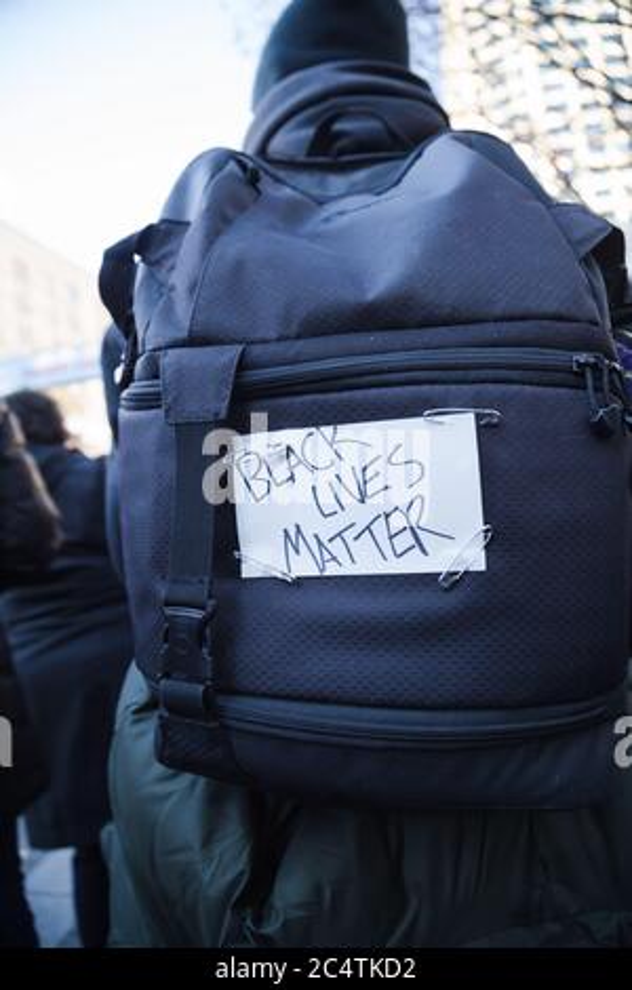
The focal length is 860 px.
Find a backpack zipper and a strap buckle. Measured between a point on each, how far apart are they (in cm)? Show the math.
Backpack zipper: at (407, 721), depth: about 62.9 cm
Strap buckle: at (186, 662), depth: about 66.8 cm
Gap across the image: about 17.2 cm
Depth gap = 66.8 - 62.9 = 3.9 cm
Total distance = sqrt(gap across the image^2 + depth gap^2) = sqrt(17.2^2 + 3.9^2) = 17.6 cm
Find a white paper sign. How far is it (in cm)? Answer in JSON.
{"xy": [359, 498], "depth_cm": 65.1}
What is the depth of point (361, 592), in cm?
64.4
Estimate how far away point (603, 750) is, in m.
0.649
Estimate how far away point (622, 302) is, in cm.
75.2
